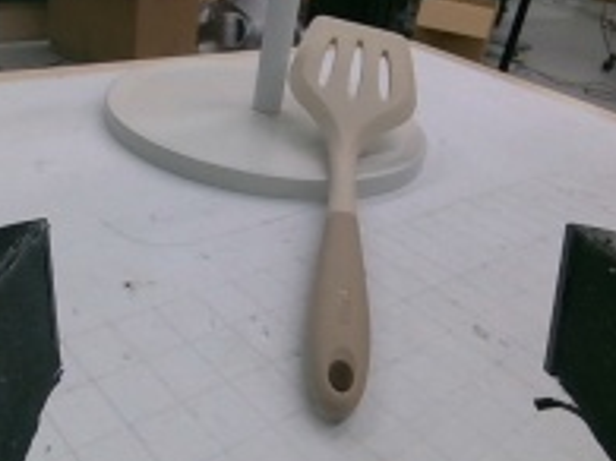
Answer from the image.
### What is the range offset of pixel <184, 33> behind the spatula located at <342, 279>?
81.2 in, approximately.

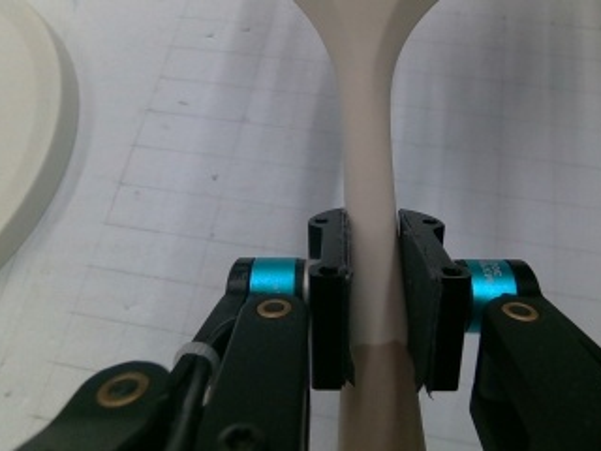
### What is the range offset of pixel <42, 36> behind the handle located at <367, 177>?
4.6 in, approximately.

